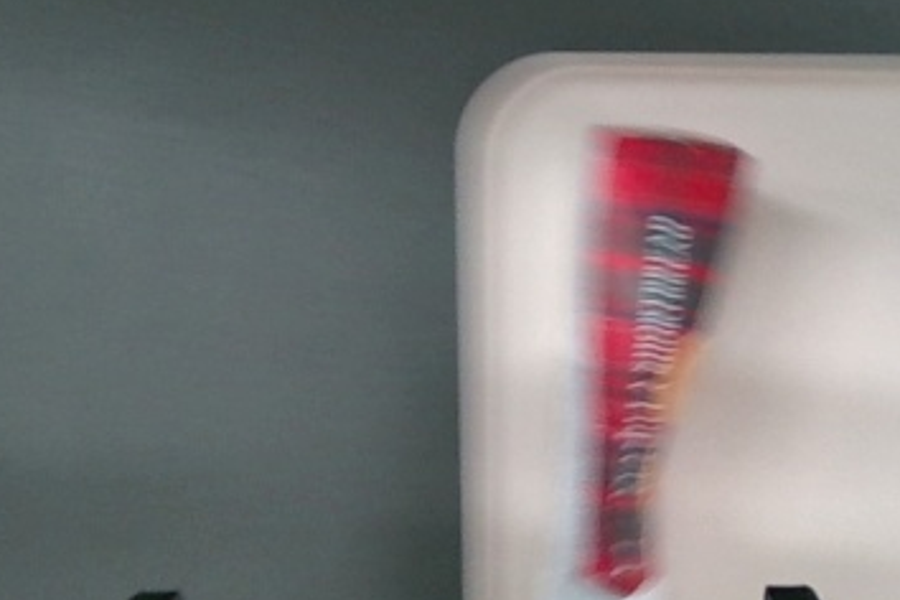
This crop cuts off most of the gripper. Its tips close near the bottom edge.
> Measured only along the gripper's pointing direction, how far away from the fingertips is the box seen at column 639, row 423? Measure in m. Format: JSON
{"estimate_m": 0.150}
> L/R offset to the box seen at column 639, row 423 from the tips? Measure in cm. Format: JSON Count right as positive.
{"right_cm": 4.4}
